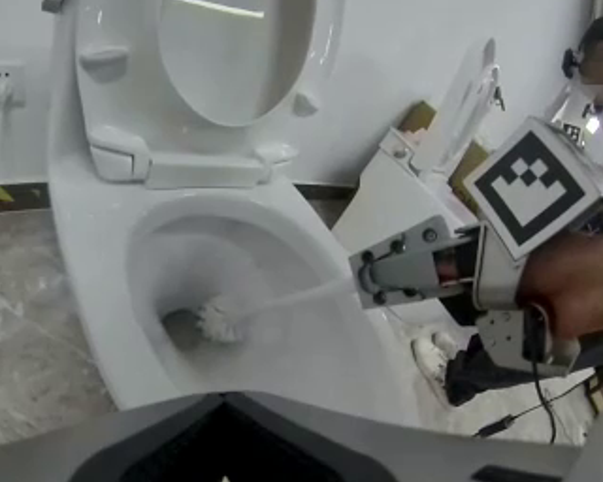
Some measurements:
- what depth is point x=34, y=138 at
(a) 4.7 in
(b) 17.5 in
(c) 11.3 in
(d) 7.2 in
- b
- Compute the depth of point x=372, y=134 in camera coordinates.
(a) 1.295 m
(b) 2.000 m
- a
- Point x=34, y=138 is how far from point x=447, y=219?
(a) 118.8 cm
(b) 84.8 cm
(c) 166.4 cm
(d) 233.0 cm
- a
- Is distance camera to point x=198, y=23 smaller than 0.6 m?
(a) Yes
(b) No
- a
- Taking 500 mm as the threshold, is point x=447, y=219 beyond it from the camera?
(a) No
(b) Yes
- b
